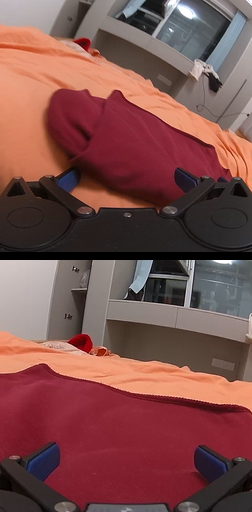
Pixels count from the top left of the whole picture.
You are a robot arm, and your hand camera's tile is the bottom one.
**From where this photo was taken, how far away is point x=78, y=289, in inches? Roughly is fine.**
85

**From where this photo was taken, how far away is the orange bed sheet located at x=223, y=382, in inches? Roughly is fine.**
24

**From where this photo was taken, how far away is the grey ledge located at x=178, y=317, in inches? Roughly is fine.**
69

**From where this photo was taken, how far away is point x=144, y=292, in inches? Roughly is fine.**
96

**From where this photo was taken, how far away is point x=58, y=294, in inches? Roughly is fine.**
81

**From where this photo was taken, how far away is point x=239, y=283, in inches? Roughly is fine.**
83

